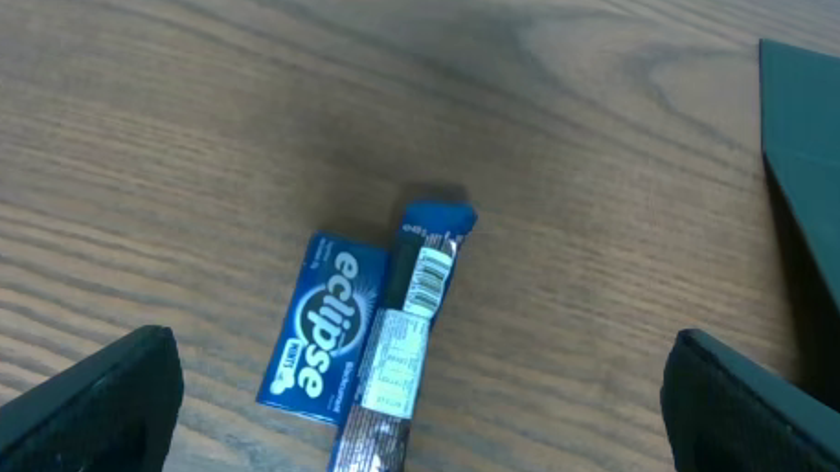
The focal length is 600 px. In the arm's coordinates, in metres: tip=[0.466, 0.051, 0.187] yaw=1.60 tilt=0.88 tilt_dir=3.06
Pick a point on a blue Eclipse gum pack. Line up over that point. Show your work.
Blue Eclipse gum pack: at (309, 379)
Going straight down, the gripper lands at: (362, 392)
Gap right in the picture ~ -0.022 m
Gap up in the picture ~ 0.006 m
Picture right, in the arm's axes = (cos(yaw), sin(yaw)) = (cos(1.60), sin(1.60)) = (-0.029, 1.000)
Picture up, in the arm's axes = (-sin(yaw), cos(yaw)) = (-1.000, -0.029)
Move = gap right * picture right + gap up * picture up = -0.022 * (-0.029, 1.000) + 0.006 * (-1.000, -0.029) = (-0.005, -0.022) m
Goal = tip + move = (0.466, 0.051) + (-0.005, -0.022) = (0.461, 0.029) m
Length of the move = sqrt((-0.005)**2 + (-0.022)**2) = 0.023 m
Lined up already (within 0.02 m)? 0.023 >= 0.02, so no
